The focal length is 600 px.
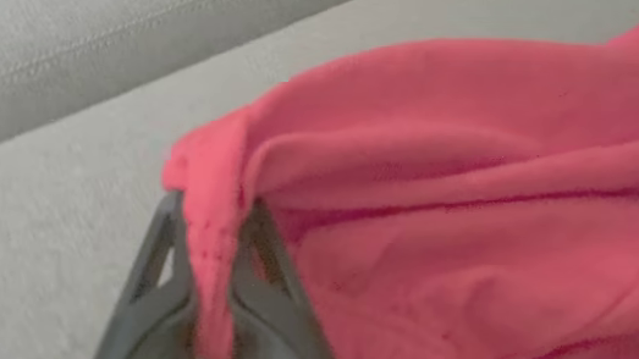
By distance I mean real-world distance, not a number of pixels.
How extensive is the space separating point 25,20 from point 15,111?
0.078 meters

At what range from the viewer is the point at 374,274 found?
0.133 m

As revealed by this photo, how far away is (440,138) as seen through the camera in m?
0.133

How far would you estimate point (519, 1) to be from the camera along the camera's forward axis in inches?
13.36

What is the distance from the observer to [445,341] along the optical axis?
5.39 inches

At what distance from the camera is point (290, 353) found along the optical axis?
0.074 meters

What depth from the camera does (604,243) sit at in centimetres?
14.4

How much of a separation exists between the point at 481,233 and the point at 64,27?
0.401m

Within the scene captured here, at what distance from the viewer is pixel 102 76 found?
0.444 meters

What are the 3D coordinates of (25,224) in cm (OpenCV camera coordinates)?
(-12.2, 1.9, 23.3)

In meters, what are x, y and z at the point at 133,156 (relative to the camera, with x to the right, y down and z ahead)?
(-0.084, -0.010, 0.263)

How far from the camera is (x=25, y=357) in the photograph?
0.607 feet

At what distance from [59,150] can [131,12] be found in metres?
0.220

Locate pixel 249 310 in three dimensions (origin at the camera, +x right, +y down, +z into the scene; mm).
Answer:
(-10, 18, 81)

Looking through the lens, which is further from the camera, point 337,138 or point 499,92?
point 499,92

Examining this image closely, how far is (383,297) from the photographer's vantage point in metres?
0.135

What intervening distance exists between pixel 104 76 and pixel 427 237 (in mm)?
377

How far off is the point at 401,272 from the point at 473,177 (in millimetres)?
26

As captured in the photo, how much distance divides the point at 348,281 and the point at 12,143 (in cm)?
22.5
